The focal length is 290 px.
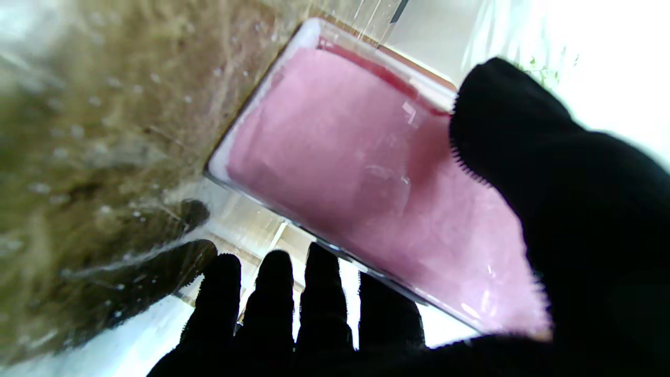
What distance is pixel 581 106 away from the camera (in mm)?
417

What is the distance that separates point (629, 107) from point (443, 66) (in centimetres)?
27.2

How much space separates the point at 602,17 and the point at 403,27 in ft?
0.860

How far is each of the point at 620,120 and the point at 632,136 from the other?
0.032 metres

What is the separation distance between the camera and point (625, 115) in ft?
1.347

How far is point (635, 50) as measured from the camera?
38.2 cm

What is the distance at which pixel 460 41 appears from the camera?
1.362 ft

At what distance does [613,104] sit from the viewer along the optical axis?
0.409 metres

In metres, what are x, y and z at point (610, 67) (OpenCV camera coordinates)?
(0.401, -0.168, 0.395)

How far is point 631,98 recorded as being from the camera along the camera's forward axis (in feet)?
1.317

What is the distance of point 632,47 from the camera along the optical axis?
38.2 centimetres

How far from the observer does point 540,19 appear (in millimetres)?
391

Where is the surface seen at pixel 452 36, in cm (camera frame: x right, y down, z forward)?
(18.6, -22.0, 41.5)

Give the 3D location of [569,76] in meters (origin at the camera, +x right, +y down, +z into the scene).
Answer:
(0.352, -0.159, 0.407)

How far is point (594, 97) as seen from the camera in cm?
41.0
